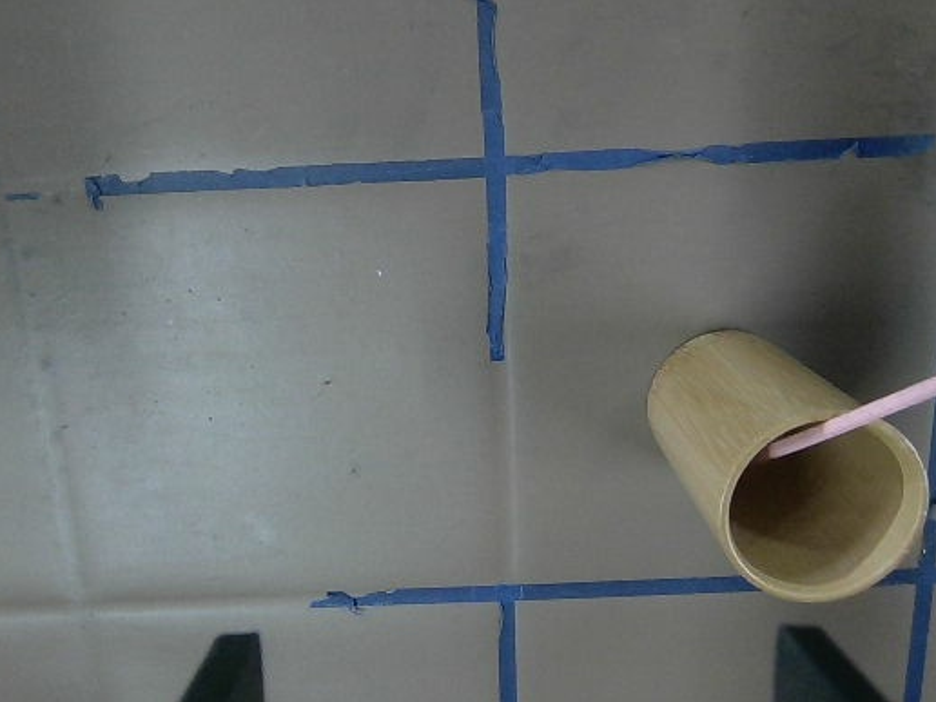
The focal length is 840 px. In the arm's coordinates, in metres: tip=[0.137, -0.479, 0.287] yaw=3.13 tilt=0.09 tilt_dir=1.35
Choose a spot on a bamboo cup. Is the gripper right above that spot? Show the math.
Bamboo cup: at (793, 490)
Where the gripper would land: (486, 354)
Offset right in the picture ≈ 0.149 m
Offset up in the picture ≈ -0.062 m
Picture right, in the arm's axes = (cos(yaw), sin(yaw)) = (cos(3.13), sin(3.13)) = (-1.000, 0.012)
Picture up, in the arm's axes = (-sin(yaw), cos(yaw)) = (-0.012, -1.000)
Move = offset right × picture right + offset up × picture up = 0.149 × (-1.000, 0.012) + (-0.062) × (-0.012, -1.000) = (-0.148, 0.064) m
New position = tip + move = (0.137, -0.479) + (-0.148, 0.064) = (-0.011, -0.415) m
Distance to move = √((-0.148)² + 0.064²) = 0.161 m
Lined up (within 0.02 m)? 0.161 ≥ 0.02, so no
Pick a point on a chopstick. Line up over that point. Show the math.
Chopstick: at (875, 412)
Where the gripper would land: (486, 354)
Offset right in the picture ≈ 0.141 m
Offset up in the picture ≈ 0.003 m
Picture right, in the arm's axes = (cos(yaw), sin(yaw)) = (cos(3.13), sin(3.13)) = (-1.000, 0.012)
Picture up, in the arm's axes = (-sin(yaw), cos(yaw)) = (-0.012, -1.000)
Move = offset right × picture right + offset up × picture up = 0.141 × (-1.000, 0.012) + 0.003 × (-0.012, -1.000) = (-0.141, -0.001) m
New position = tip + move = (0.137, -0.479) + (-0.141, -0.001) = (-0.004, -0.480) m
Distance to move = √((-0.141)² + (-0.001)²) = 0.141 m
Lined up to begin with (within 0.02 m)? 0.141 ≥ 0.02, so no
